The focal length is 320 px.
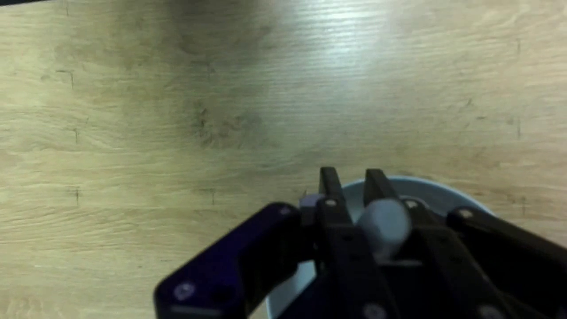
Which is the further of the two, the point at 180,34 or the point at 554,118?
the point at 180,34

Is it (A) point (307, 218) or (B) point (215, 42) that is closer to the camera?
(A) point (307, 218)

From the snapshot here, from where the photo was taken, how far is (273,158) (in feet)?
0.985

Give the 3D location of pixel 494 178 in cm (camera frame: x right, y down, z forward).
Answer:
(16.9, 1.5, 26.4)

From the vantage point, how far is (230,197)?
0.313m

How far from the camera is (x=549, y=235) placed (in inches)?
10.20

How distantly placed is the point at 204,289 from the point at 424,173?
23.6 centimetres

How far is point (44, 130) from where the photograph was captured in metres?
0.349

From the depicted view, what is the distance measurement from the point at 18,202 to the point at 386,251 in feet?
1.374

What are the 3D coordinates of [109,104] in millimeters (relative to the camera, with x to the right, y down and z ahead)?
(-179, -57, 331)

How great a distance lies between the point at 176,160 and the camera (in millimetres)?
321

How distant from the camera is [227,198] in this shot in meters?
0.313

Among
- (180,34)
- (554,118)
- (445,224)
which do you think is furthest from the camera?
(180,34)

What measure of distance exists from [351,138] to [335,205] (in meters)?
0.166

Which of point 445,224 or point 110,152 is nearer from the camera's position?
point 445,224

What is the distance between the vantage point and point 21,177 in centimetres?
36.1

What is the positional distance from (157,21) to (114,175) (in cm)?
16.1

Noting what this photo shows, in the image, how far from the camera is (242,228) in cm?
11.0

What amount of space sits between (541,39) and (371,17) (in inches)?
5.09

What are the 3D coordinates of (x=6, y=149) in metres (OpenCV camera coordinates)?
(-0.310, -0.012, 0.362)

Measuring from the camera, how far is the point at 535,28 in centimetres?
25.0

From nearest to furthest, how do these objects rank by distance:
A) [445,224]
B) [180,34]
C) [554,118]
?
[445,224]
[554,118]
[180,34]

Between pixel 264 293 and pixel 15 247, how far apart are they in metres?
0.401
